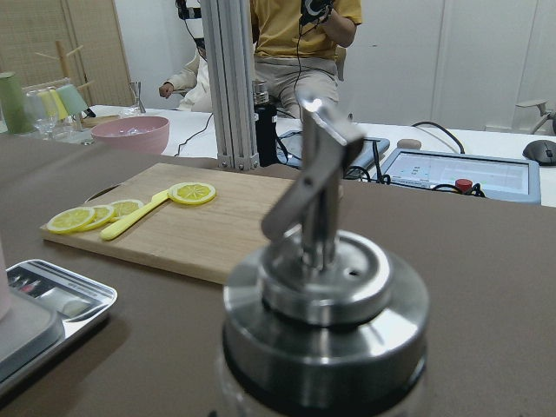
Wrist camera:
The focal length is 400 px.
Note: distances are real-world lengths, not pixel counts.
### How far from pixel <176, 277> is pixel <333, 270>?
28.8 cm.

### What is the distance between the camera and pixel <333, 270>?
17.1 cm.

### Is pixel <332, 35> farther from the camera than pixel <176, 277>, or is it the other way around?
Pixel <332, 35>.

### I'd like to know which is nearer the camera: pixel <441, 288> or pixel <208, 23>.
Pixel <441, 288>.

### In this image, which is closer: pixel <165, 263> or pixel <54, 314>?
Pixel <54, 314>.

